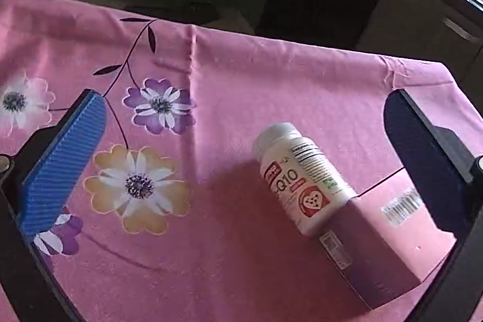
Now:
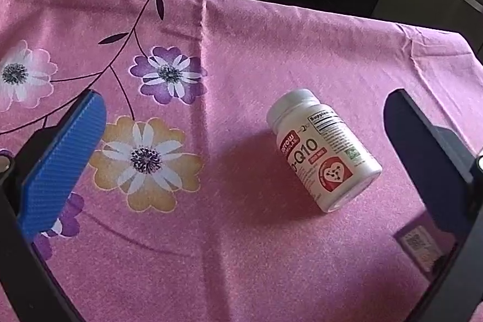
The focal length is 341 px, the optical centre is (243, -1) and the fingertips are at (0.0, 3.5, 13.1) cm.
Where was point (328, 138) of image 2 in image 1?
[307, 169]
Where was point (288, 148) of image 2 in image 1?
[271, 177]
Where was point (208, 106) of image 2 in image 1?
[197, 136]
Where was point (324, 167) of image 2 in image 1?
[304, 195]
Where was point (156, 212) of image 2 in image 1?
[149, 233]
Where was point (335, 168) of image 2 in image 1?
[314, 196]
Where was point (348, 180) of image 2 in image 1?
[326, 207]
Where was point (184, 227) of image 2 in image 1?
[175, 248]
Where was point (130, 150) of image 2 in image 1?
[124, 177]
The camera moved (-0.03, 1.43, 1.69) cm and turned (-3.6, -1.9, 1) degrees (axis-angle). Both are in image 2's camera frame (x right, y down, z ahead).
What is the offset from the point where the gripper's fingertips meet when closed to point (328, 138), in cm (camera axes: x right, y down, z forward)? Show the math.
In image 1: (307, 169)
Lens distortion: too large to triangulate
Depth ≈ 19.2 cm
Right of the camera ≈ 5.2 cm
Down from the camera ≈ 8.5 cm
Offset = (right, down, depth) − fingertips = (5.2, 8.5, 19.2) − (0.0, 3.5, 13.1) = (5.2, 5.0, 6.1) cm
If I closed now, would that point be between the fingertips? no
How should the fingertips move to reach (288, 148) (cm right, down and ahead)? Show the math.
In image 1: (271, 177)
Lens distortion: too large to triangulate
Depth ≈ 20.4 cm
Right of the camera ≈ 2.9 cm
Down from the camera ≈ 9.6 cm
Offset = (right, down, depth) − fingertips = (2.9, 9.6, 20.4) − (0.0, 3.5, 13.1) = (2.9, 6.1, 7.3) cm
If I closed now, would that point be between the fingertips? no
